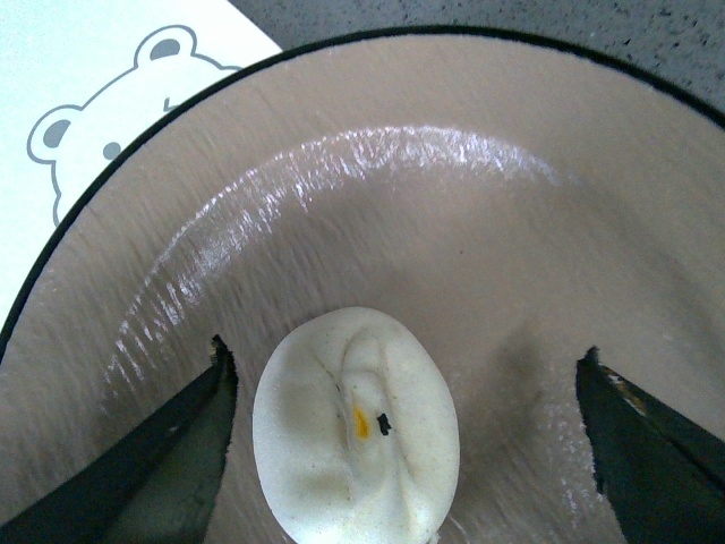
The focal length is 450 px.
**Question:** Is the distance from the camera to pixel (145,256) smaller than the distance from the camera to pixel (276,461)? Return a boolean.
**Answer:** false

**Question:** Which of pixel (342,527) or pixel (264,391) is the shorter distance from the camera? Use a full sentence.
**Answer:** Of pixel (264,391) and pixel (342,527), the one nearer the lens is pixel (342,527).

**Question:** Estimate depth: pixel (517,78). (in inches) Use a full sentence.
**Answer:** The camera sees pixel (517,78) at a depth of 5.0 inches.

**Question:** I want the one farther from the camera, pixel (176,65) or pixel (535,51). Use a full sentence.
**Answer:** As for pixel (176,65) and pixel (535,51), the farther away is pixel (176,65).

